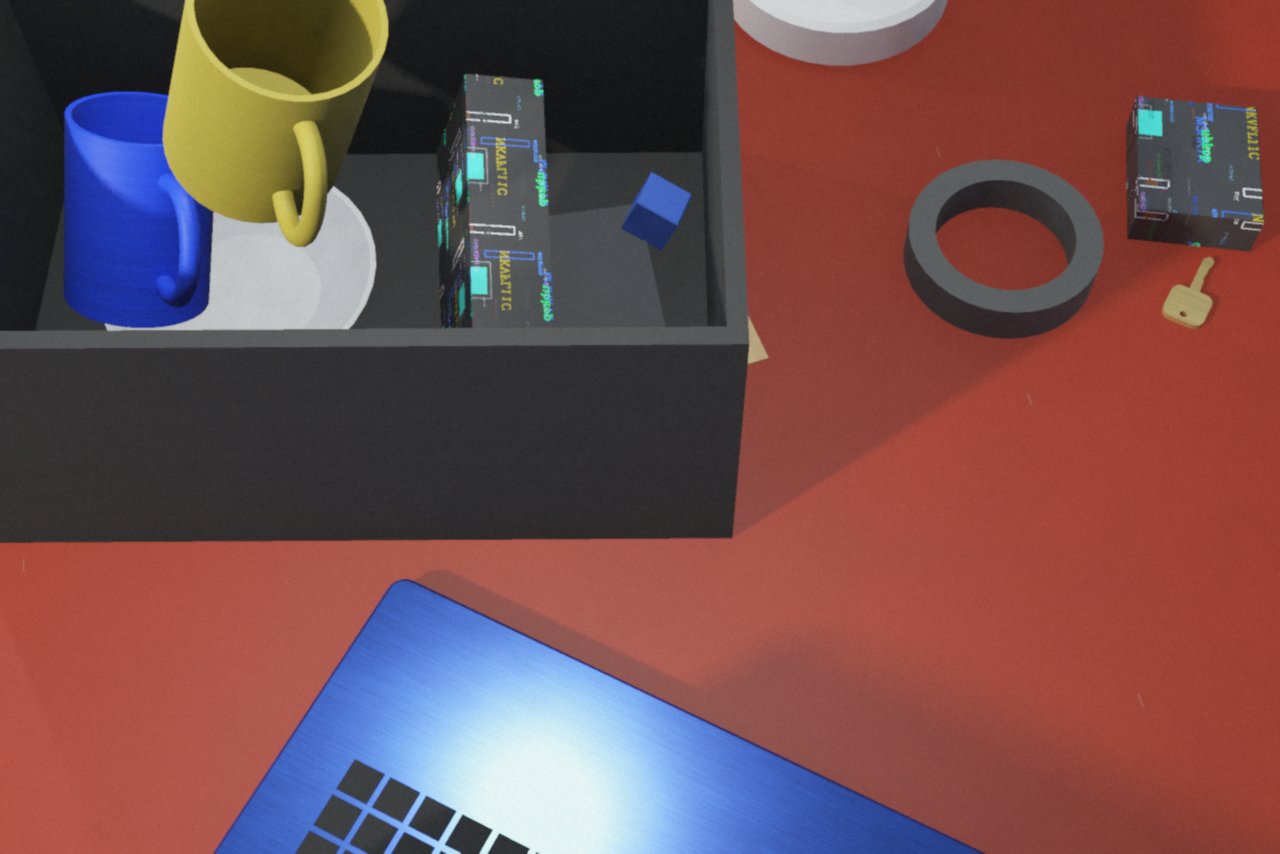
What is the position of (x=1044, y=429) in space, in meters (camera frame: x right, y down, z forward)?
(0.210, 0.001, 0.913)

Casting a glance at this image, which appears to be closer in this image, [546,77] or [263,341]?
[263,341]

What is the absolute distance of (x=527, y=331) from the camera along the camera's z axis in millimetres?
739

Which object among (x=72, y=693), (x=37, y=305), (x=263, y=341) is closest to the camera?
(x=263, y=341)

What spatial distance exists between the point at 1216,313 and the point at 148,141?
57.5 cm

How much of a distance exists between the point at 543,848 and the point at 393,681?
10.9 centimetres

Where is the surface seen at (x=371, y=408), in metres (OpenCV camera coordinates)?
(-0.119, -0.008, 0.776)

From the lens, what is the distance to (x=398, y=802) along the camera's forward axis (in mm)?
793

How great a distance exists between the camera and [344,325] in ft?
3.005

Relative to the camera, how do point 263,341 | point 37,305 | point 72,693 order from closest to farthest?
point 263,341 → point 72,693 → point 37,305

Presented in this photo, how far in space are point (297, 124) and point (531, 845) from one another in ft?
1.095

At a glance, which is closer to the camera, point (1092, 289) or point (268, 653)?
point (268, 653)

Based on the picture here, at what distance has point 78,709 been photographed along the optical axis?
83.1 centimetres

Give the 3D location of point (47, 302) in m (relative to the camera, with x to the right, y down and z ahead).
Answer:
(-0.322, -0.068, 0.955)

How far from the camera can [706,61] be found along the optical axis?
0.939 metres

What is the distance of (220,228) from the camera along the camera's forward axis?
3.192ft

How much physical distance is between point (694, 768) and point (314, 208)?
304mm

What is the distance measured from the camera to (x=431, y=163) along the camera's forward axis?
100.7 cm

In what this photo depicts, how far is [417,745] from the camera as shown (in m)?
0.809

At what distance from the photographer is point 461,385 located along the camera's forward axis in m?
0.761

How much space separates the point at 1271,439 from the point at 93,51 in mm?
654

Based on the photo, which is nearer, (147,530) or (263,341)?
(263,341)

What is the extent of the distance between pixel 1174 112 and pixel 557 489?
1.407ft
